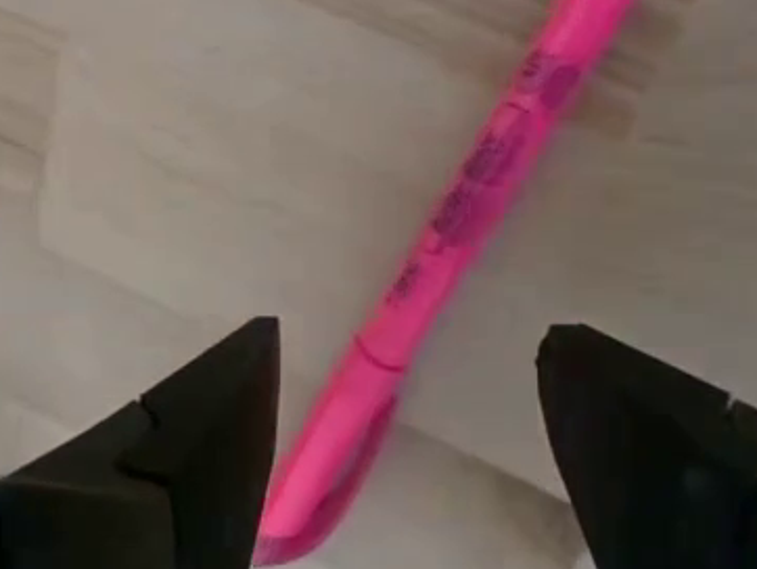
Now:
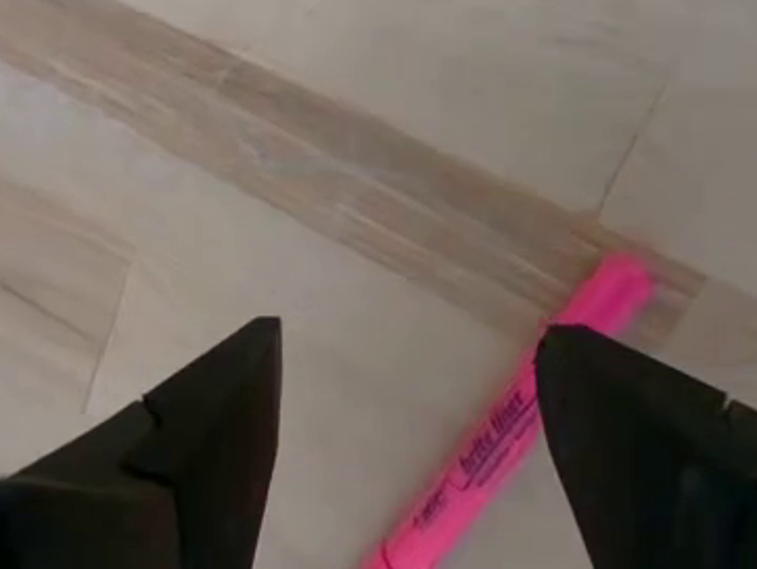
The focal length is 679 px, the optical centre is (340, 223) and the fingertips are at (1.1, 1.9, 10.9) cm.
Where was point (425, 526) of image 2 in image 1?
[400, 301]
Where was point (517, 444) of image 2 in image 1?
[498, 191]
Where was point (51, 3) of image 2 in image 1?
out of view
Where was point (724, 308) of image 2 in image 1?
[731, 13]
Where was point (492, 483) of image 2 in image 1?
[472, 240]
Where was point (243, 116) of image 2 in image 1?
out of view
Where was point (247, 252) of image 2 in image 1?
[179, 18]
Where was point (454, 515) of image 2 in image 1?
[430, 283]
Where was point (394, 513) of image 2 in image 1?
[367, 297]
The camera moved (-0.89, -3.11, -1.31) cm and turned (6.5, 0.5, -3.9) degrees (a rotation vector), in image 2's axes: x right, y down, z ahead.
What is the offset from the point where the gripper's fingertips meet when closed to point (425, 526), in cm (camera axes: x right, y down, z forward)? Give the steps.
In image 1: (400, 301)
Lens distortion: small
Without the rotation = (400, 301) rotated by (-6.5, -0.5, 3.9) degrees = (387, 384)
Parallax in y = 384 - 526 = -142 px
Pixels from centre = 384 - 223 = 161 px
Depth = (focal length × move down - pixels from centre × move ahead) / parallax = (679 × (-3.11) - 161 × (-1.31)) / (-142) = (-2111.69 - (-210.91)) / (-142) = -1900.78 / (-142) = 13.4 cm
Right of the camera = (x - centre x) × depth / focal length = (425 - 340) × 13.4 / 679 = 1.7 cm
Down from the camera = (y - centre y) × depth / focal length = (526 - 223) × 13.4 / 679 = 6.0 cm
From the fingertips = (right, down, depth) - fingertips = (1.7, 6.0, 13.4) - (1.1, 1.9, 10.9) = (0.6, 4.1, 2.5) cm
Would closing now pinch that exact spot? no
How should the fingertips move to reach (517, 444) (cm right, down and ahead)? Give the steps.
In image 1: (498, 191)
Lens distortion: small
Without the rotation = (498, 191) rotated by (-6.5, -0.5, 3.9) degrees = (491, 279)
Parallax in y = 279 - 444 = -165 px
Pixels from centre = 279 - 223 = 56 px
Depth = (focal length × move down - pixels from centre × move ahead) / parallax = (679 × (-3.11) - 56 × (-1.31)) / (-165) = (-2111.69 - (-73.36)) / (-165) = -2038.33 / (-165) = 12.4 cm
Right of the camera = (x - centre x) × depth / focal length = (517 - 340) × 12.4 / 679 = 3.2 cm
Down from the camera = (y - centre y) × depth / focal length = (444 - 223) × 12.4 / 679 = 4.0 cm
From the fingertips = (right, down, depth) - fingertips = (3.2, 4.0, 12.4) - (1.1, 1.9, 10.9) = (2.1, 2.1, 1.5) cm
Would closing now pinch that exact spot? no
